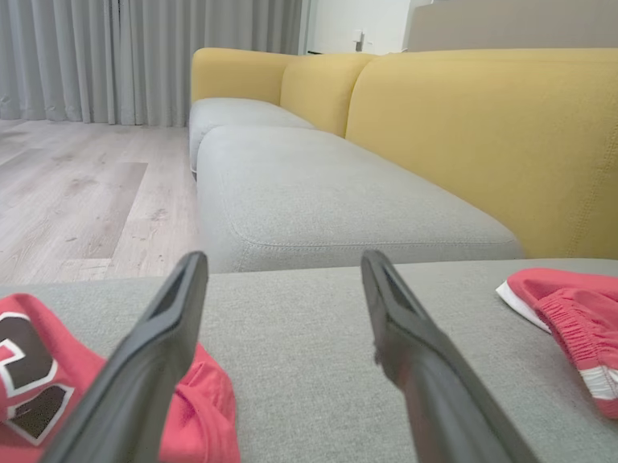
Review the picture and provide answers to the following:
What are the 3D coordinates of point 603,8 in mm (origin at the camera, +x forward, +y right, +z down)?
(977, 721, -546)

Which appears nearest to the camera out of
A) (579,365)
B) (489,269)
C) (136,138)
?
(579,365)

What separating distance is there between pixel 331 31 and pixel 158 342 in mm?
2965

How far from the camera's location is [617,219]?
2.324 ft

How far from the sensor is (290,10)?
11.025ft

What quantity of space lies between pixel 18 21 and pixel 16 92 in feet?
1.771

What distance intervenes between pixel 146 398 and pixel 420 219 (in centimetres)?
68.8

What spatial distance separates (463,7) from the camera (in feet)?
4.797

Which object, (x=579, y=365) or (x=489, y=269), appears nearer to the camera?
(x=579, y=365)

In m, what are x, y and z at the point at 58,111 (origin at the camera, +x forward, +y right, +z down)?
(3.116, -2.083, -1.005)

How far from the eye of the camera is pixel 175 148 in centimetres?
257.5

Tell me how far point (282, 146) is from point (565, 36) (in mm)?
815

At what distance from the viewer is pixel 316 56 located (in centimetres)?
216.7

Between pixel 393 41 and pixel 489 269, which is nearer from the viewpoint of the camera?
pixel 489 269

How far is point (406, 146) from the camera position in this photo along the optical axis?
1.219m

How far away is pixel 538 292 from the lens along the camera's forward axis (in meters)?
0.366

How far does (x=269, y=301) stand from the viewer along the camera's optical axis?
1.211 ft
